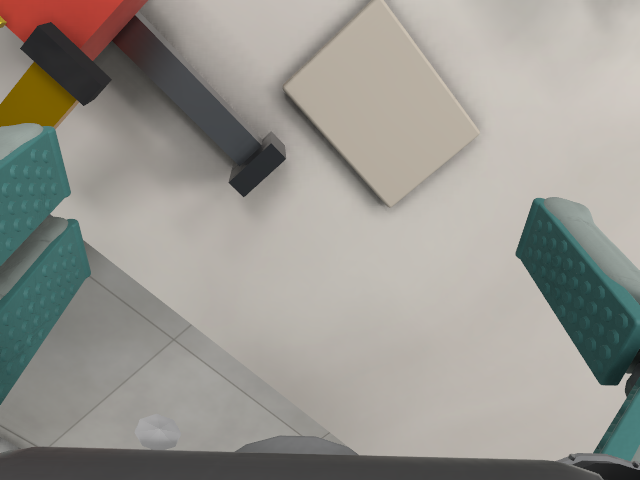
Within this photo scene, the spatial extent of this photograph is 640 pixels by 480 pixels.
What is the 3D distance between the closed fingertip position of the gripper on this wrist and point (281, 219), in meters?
0.313

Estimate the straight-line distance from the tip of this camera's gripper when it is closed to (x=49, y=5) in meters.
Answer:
0.240

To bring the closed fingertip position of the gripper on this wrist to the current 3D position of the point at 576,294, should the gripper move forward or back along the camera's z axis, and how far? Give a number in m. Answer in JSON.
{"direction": "back", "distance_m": 0.023}

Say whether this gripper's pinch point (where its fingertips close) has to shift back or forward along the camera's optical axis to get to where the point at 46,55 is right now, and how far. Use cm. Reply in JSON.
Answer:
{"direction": "forward", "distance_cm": 12.7}

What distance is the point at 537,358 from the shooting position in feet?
1.774

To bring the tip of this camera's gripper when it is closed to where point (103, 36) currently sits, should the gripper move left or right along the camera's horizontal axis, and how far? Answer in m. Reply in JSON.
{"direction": "left", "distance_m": 0.132}

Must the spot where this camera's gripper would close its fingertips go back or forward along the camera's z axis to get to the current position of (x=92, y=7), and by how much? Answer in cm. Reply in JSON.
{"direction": "forward", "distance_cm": 14.5}

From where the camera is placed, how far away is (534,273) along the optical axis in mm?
128

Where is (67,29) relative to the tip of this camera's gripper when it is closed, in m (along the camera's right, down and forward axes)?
(-0.140, -0.114, 0.148)

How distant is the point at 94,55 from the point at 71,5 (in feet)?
0.186

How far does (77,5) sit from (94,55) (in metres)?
0.057

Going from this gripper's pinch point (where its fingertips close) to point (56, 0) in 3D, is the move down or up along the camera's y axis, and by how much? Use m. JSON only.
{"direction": "up", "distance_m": 0.127}

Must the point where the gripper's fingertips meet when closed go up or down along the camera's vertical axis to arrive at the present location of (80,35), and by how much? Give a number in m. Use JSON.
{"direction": "up", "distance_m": 0.111}

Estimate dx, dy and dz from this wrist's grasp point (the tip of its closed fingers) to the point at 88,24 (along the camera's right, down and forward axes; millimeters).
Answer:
(-128, -117, 148)

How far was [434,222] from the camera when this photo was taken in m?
0.459

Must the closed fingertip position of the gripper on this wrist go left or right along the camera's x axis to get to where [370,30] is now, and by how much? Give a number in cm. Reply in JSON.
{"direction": "right", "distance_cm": 4.3}

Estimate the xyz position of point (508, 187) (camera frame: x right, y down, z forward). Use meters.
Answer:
(0.173, -0.048, 0.451)

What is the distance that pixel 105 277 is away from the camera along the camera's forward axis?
1310 mm

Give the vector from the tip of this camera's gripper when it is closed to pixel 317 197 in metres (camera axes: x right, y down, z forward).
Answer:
(0.002, -0.031, 0.306)

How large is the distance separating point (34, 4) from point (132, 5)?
0.055 metres
